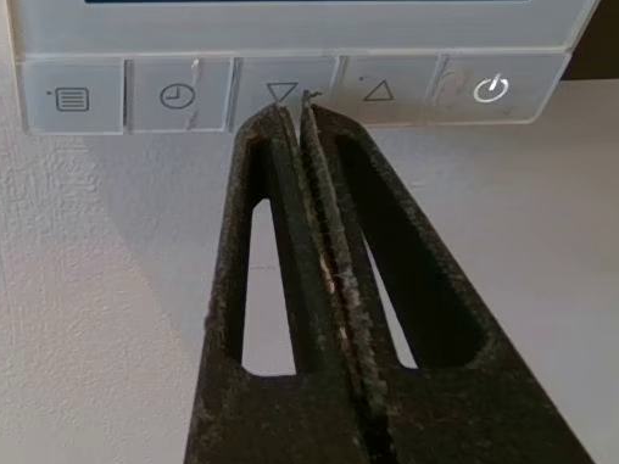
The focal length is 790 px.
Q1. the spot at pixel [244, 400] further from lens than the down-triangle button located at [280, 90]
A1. no

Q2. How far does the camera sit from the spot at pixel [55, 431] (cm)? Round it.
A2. approx. 22 cm

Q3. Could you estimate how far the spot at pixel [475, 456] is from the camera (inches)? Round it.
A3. approx. 3 in

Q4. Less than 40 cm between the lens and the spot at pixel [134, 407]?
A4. yes

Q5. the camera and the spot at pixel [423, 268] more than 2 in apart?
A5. yes

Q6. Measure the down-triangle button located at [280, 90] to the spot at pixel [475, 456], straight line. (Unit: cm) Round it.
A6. approx. 6 cm

